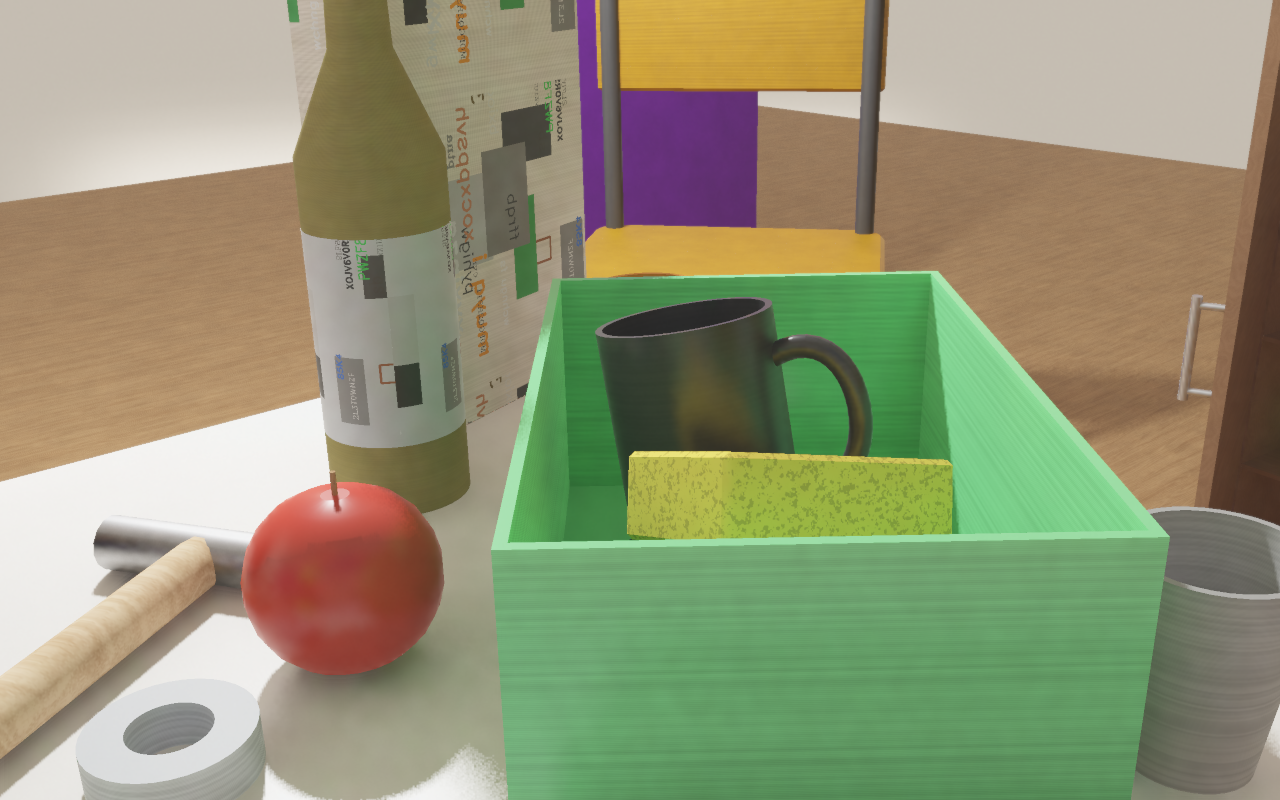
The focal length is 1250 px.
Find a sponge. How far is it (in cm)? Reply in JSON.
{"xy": [785, 496], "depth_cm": 42.4}
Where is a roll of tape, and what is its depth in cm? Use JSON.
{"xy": [169, 727], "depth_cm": 47.5}
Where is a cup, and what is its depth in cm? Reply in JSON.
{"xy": [1213, 652], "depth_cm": 41.3}
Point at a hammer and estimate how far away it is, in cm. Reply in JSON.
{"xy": [120, 615], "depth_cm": 52.6}
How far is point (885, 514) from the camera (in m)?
0.447
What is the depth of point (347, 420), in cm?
64.5
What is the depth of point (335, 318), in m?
0.625
